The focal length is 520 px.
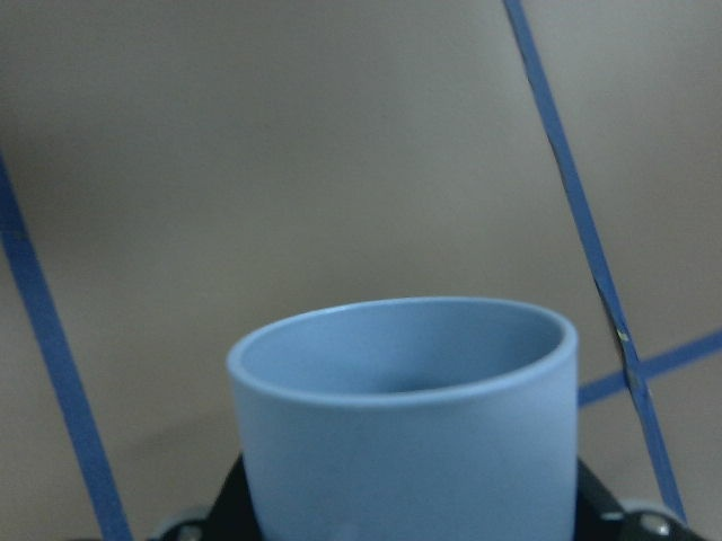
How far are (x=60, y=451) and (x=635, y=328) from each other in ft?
0.90

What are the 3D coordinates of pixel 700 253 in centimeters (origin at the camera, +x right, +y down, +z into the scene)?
(18.5, -1.1, 28.6)

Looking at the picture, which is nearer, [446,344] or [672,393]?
[446,344]

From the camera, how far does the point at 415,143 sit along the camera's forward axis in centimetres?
25.0

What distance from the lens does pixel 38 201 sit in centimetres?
21.0

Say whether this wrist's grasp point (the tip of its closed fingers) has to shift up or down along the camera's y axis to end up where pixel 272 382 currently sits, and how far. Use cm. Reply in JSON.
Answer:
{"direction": "up", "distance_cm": 2.2}

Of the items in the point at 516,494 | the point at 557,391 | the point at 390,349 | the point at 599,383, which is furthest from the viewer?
the point at 599,383

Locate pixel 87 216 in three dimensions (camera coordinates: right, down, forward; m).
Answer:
(-0.113, -0.023, 0.214)

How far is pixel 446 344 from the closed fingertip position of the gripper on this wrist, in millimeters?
44

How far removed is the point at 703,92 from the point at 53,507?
0.38 m

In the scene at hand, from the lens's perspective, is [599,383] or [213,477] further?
[599,383]

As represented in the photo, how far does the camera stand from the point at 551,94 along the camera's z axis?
10.62 inches

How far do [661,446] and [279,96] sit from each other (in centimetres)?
26.0

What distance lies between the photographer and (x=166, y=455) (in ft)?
0.70

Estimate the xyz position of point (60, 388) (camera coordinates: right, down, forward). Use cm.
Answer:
(-12.0, 4.6, 20.8)

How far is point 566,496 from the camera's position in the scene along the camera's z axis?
0.372 feet

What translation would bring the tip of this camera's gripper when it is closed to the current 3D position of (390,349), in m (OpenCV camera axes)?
(-0.002, -0.031, 0.021)

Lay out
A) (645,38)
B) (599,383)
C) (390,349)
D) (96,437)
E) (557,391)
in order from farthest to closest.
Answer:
(645,38)
(599,383)
(96,437)
(390,349)
(557,391)

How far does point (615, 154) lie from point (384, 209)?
0.432 feet

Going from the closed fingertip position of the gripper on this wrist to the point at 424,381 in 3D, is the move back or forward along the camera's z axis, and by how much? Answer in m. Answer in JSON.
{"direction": "forward", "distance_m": 0.019}

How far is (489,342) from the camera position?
7.45 inches

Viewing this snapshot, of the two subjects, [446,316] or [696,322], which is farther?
[696,322]

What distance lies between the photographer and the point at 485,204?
0.843 ft

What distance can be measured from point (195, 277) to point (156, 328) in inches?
1.03

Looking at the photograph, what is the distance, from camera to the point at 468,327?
0.619 ft

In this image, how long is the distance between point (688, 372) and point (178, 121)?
28.5 cm

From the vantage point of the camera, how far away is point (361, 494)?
0.319ft
